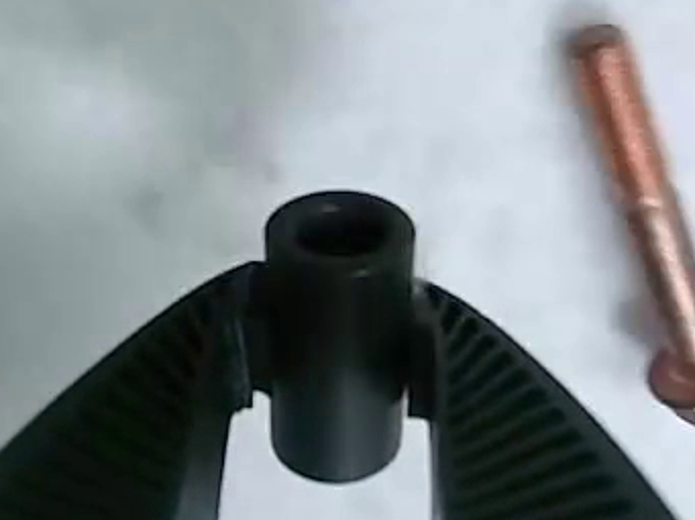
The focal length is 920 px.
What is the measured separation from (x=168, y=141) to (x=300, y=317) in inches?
1.86

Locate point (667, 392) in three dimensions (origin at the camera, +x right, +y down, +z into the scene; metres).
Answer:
(0.055, 0.023, 0.161)

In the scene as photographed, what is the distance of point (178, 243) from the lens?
164 millimetres

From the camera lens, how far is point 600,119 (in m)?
0.138

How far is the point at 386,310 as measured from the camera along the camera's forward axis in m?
0.121

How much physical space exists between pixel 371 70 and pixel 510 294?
0.051 meters

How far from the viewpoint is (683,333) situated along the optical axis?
15.7 cm

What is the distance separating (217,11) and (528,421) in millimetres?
77

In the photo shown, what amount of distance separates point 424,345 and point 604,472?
35 mm

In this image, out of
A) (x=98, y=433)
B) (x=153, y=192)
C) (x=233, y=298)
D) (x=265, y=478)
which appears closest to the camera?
(x=98, y=433)

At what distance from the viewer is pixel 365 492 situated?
0.650 feet

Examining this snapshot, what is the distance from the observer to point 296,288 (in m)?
0.119

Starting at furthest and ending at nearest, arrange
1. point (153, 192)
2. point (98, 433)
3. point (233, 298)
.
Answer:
point (153, 192), point (233, 298), point (98, 433)

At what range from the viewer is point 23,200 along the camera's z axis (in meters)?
0.160

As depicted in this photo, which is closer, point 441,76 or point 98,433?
point 98,433

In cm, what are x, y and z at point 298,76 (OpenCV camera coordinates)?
(-0.8, -2.9, 14.4)

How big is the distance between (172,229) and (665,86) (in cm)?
8.6

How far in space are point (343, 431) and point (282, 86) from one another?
0.054 meters

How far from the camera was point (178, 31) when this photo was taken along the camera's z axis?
14.0 cm

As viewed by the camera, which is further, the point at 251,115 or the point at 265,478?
the point at 265,478

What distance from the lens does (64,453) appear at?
0.098m

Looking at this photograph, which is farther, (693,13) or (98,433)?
(693,13)

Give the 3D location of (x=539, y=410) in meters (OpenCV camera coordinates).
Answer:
(0.022, 0.017, 0.106)
